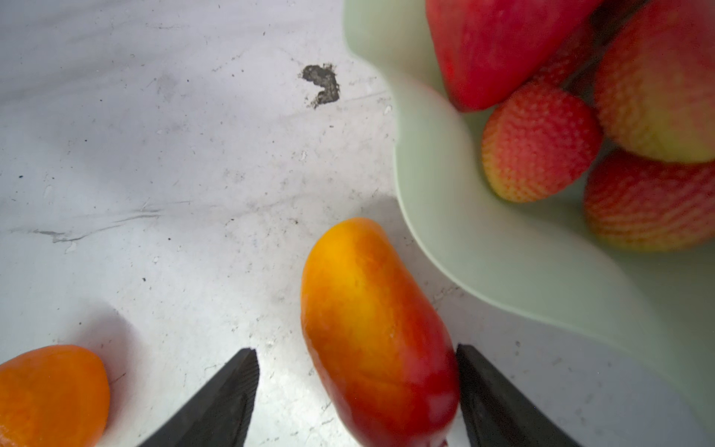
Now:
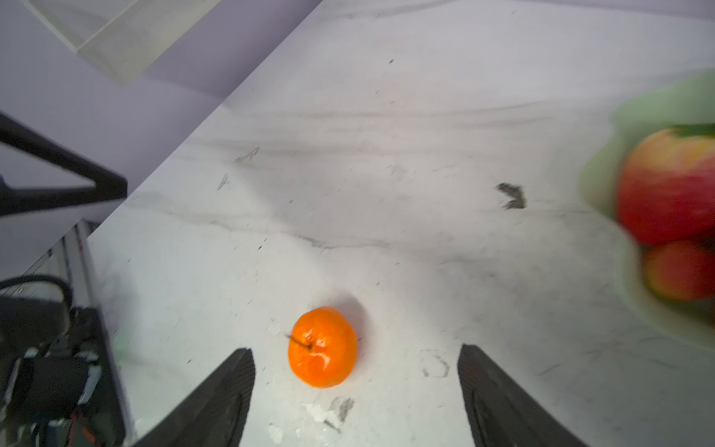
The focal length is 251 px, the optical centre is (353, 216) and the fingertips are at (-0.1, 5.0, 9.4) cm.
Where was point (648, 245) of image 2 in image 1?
[471, 109]
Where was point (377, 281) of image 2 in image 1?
[144, 275]
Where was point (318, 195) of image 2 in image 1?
[59, 155]
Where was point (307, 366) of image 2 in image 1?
out of view
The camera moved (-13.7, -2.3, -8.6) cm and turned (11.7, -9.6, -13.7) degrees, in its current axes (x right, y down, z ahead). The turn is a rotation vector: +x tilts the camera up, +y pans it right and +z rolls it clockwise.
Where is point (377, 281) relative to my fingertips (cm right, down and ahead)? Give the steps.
Same point in image 1: (144, 275)
Lens distortion: small
Corrected for the turn = (144, 275) rotated by (-11.7, 9.6, 13.7) degrees = (186, 277)
Disparity in x = 186 − 377 = -191 px
Pixels from centre = 186 − 353 = -167 px
Depth = (focal length × move right − pixels from centre × move ahead) / disparity = (251 × (-13.7) − (-167) × (-8.6)) / (-191) = (-3438.7 − 1436.2) / (-191) = -4874.9 / (-191) = 25.5 cm
Right of the camera ≈ 2.5 cm
Down from the camera ≈ 6.2 cm
From the fingertips = (right, down, depth) − fingertips = (2.5, 6.2, 25.5) − (-0.1, 5.0, 9.4) = (2.6, 1.2, 16.1) cm
Would the fingertips close on that exact spot? no
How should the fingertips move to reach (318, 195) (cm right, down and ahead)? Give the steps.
Same point in image 1: (59, 155)
Lens distortion: small
Corrected for the turn = (59, 155) rotated by (-11.7, 9.6, 13.7) degrees = (165, 162)
Disparity in x = 165 − 318 = -153 px
Pixels from centre = 165 − 353 = -188 px
Depth = (focal length × move right − pixels from centre × move ahead) / disparity = (251 × (-13.7) − (-188) × (-8.6)) / (-153) = (-3438.7 − 1616.8) / (-153) = -5055.5 / (-153) = 33.0 cm
Right of the camera ≈ -4.6 cm
Down from the camera ≈ -2.6 cm
From the fingertips = (right, down, depth) − fingertips = (-4.6, -2.6, 33.0) − (-0.1, 5.0, 9.4) = (-4.5, -7.6, 23.6) cm
Would the fingertips close on that exact spot? no
